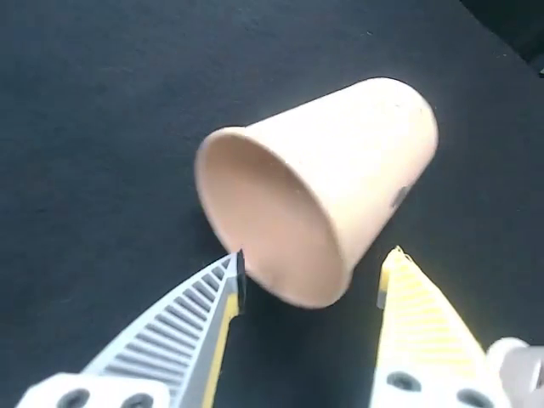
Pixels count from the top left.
Range to pixel (350, 121), in centimeters? A rough figure will do. Answer: Looks like 14 cm.
Estimate how far from the lens pixel (158, 342) is. [centimeters] A rough figure will do. Answer: I'd estimate 9 cm.
So how far is pixel (158, 342) from pixel (310, 259), in centimeters? A rough figure will do. Answer: That's roughly 9 cm.
Where along the depth axis is pixel (494, 212), counting from the camera, in centimeters? A rough figure will do. Answer: 23 cm.
What's the z-distance of pixel (466, 104) from the camera, in centimeters? A rough figure will do. Answer: About 25 cm.
Please report the distance between the lens and pixel (252, 272). [centimeters] A rough figure will do. Answer: Depth: 17 cm.
Please tell me the depth of pixel (310, 259) as seen from the camera. [centimeters] A rough figure will do. Answer: About 16 cm.
Let me know the depth of pixel (276, 339). [centimeters] A rough figure will do. Answer: Roughly 17 cm from the viewpoint.
